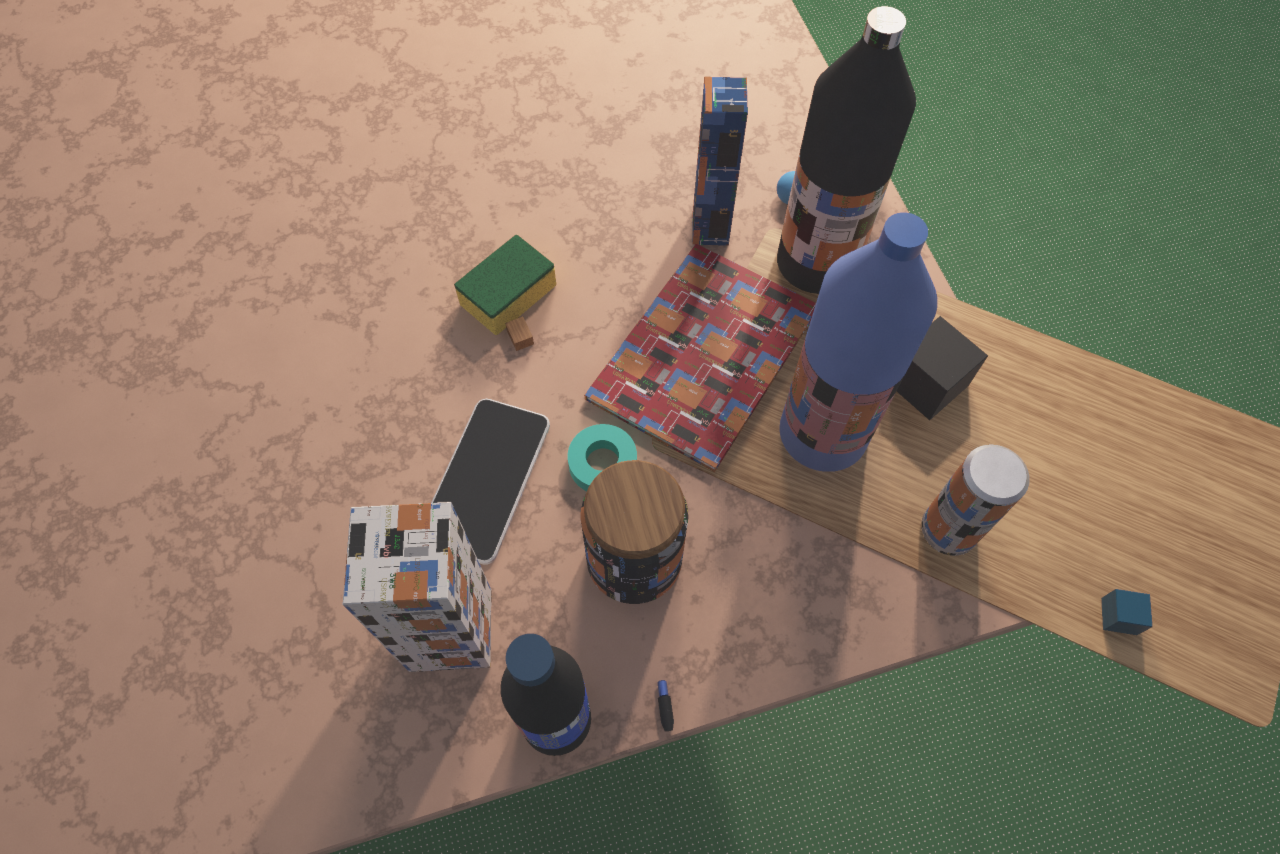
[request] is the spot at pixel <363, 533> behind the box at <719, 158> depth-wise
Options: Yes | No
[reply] No
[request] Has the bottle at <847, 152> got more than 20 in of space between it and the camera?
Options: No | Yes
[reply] Yes
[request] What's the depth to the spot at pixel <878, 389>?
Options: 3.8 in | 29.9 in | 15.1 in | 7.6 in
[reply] 29.9 in
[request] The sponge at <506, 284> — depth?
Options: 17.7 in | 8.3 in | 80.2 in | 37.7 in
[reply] 37.7 in
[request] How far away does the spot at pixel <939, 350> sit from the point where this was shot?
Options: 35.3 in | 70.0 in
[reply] 35.3 in
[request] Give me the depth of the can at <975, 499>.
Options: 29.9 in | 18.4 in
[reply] 29.9 in
